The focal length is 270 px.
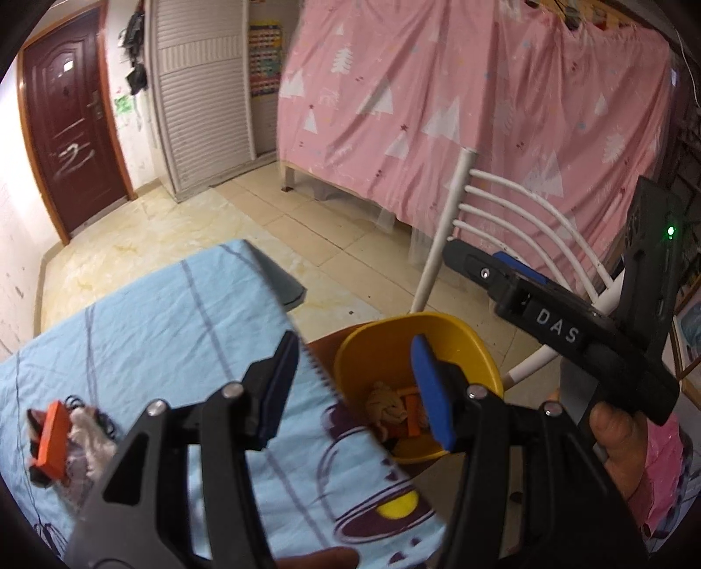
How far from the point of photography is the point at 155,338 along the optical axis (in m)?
0.22

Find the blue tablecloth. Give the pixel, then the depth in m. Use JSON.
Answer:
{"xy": [167, 333], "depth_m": 0.227}

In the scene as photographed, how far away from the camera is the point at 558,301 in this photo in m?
0.09

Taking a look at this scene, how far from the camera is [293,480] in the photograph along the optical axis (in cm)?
15.3

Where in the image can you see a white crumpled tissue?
[94, 438]

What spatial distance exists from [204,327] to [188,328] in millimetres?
19

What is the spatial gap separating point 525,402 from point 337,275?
1081 millimetres

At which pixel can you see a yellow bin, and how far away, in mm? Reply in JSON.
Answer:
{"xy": [373, 350], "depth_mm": 424}

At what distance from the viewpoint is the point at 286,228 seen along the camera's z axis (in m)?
1.57

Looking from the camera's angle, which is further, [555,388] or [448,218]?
[555,388]

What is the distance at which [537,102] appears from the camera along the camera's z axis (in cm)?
74.3

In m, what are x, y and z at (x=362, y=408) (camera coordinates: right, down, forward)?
(0.014, 0.251, 0.472)

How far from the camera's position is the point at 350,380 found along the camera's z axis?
410 millimetres

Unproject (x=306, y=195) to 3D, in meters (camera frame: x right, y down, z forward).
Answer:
(-0.344, -0.573, 1.840)

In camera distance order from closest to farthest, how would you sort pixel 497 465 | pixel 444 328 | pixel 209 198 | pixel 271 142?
pixel 497 465, pixel 444 328, pixel 209 198, pixel 271 142

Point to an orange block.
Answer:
(53, 433)

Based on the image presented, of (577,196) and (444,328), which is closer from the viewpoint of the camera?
(444,328)

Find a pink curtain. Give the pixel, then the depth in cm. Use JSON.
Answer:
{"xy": [460, 110], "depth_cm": 92.8}

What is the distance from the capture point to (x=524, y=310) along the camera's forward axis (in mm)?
102

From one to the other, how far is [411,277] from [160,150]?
1.91m

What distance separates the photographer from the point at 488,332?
1.13 metres

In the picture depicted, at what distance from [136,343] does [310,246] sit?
1.28 m
